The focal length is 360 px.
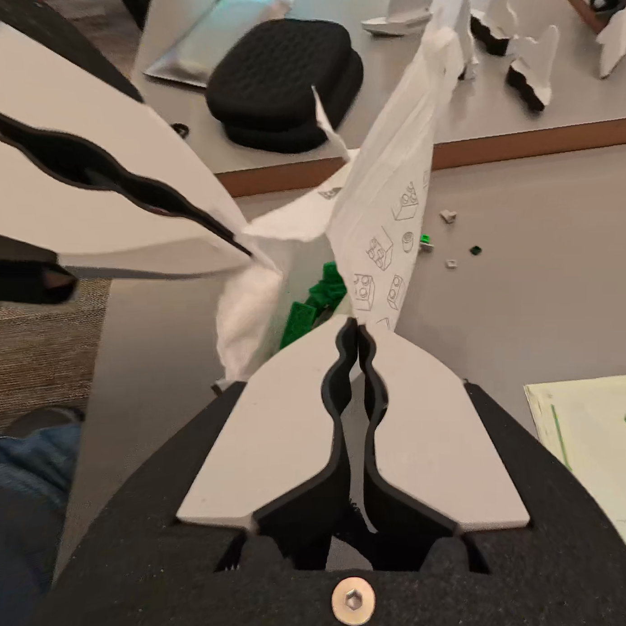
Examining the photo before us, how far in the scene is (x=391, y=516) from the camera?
0.065 metres

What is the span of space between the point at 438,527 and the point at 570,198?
0.415 metres

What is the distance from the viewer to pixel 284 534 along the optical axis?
0.064 meters

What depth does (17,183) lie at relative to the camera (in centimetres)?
11.9

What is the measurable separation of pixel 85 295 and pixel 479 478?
4.676 feet

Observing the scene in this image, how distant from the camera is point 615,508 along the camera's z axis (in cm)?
20.7

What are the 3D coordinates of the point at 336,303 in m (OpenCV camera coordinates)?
(0.014, -0.003, 0.185)

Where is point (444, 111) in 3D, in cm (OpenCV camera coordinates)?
(14.8, -21.5, 40.7)

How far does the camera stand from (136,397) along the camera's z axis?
1.034 ft

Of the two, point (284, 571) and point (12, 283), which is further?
point (12, 283)

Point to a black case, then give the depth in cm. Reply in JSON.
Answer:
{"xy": [285, 76], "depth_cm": 40.3}

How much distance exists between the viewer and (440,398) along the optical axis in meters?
0.085

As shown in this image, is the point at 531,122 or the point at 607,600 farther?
the point at 531,122

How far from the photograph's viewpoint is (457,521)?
2.23 inches

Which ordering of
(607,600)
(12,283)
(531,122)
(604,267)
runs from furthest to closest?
(531,122) > (604,267) > (12,283) > (607,600)

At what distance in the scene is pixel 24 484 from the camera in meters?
0.334

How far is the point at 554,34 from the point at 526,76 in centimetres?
4.0

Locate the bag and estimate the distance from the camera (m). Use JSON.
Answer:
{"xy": [383, 207], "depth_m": 0.140}

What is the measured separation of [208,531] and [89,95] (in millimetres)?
133
